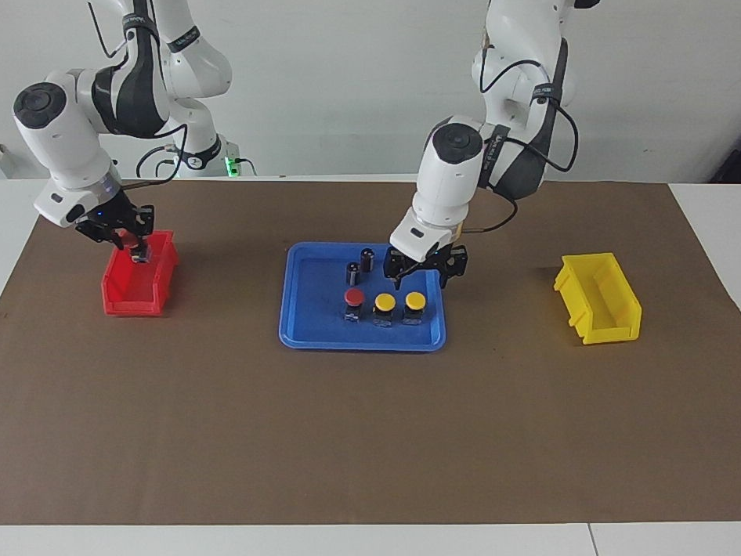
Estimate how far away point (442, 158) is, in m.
0.655
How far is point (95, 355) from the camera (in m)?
0.947
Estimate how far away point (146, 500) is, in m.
0.800
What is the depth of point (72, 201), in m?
0.732
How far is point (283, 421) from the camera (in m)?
0.880
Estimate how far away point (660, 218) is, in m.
1.196
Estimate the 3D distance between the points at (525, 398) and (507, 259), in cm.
33.2
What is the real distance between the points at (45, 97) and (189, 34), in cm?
50.3
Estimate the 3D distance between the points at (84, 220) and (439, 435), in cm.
74.0
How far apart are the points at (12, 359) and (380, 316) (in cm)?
72.7
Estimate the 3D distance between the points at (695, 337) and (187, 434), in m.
1.031
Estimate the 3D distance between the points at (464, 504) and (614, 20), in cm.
157.9
